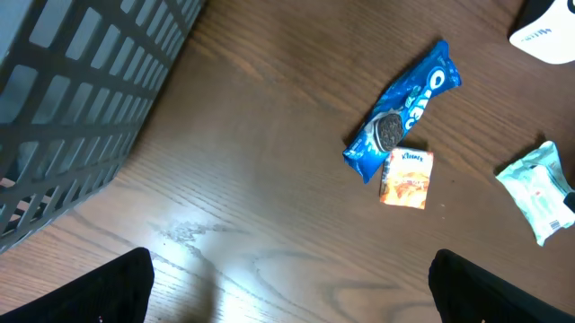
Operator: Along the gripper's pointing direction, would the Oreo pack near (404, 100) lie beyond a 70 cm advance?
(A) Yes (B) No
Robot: (B)
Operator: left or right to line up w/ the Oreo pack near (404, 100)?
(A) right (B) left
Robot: (A)
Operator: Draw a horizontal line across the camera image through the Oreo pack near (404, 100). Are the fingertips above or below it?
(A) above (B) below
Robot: (B)
